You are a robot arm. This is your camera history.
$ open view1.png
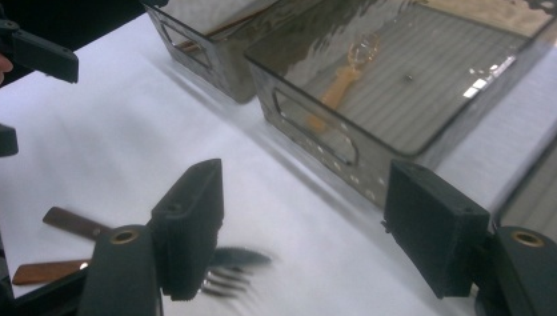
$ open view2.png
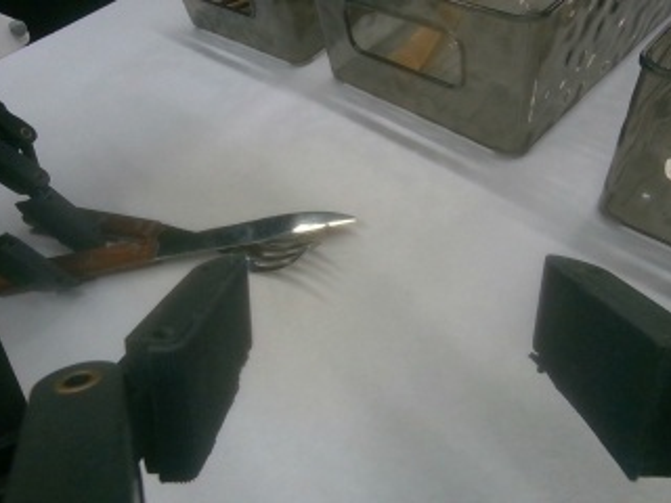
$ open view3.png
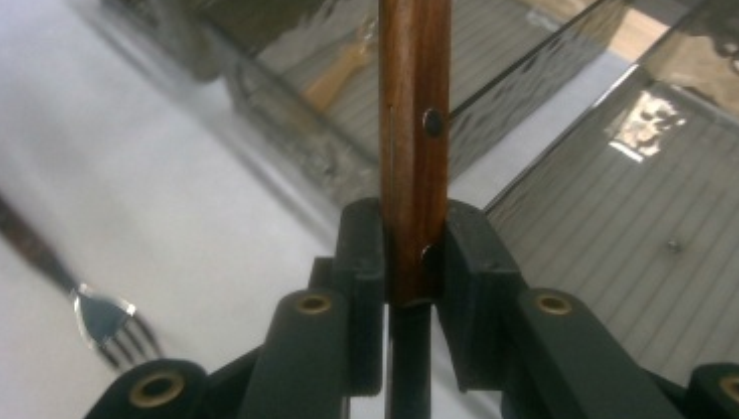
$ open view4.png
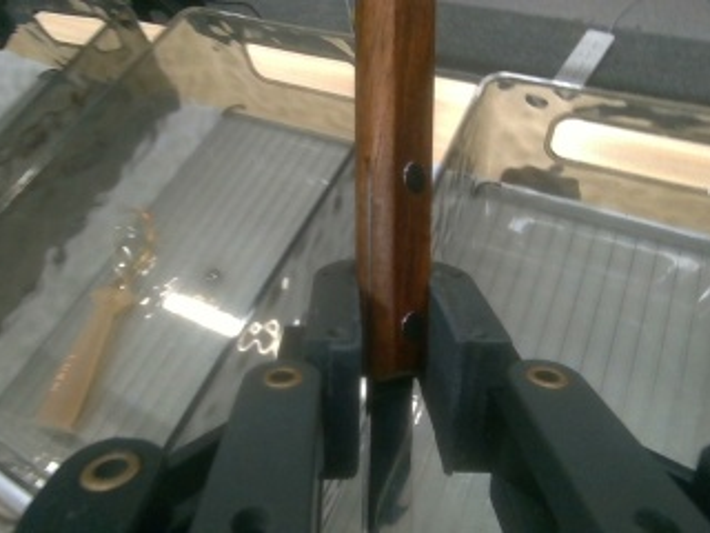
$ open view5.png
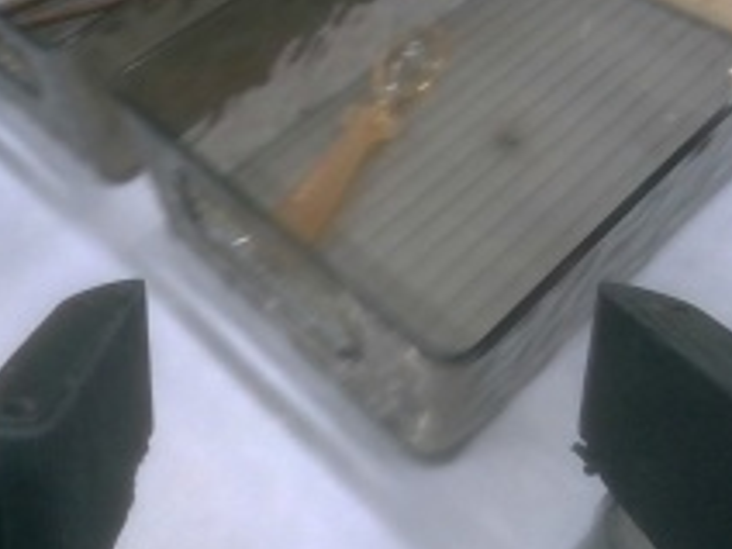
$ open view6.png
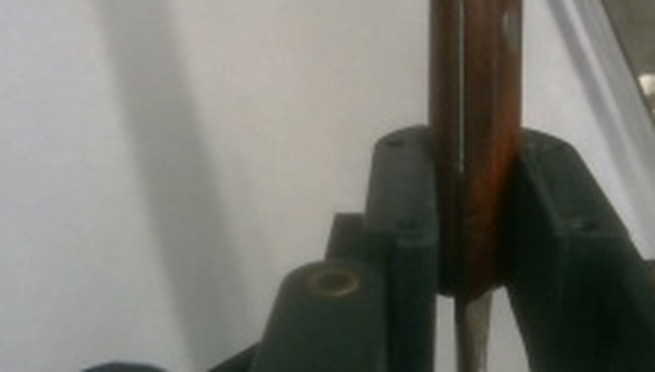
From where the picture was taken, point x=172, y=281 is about 15.0 cm away.
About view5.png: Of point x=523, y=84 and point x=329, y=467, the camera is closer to point x=329, y=467.
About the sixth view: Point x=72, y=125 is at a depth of 15.2 cm.
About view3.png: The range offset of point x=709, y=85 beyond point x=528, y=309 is 23.5 cm.
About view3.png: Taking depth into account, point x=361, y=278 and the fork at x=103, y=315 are 20.9 cm apart.
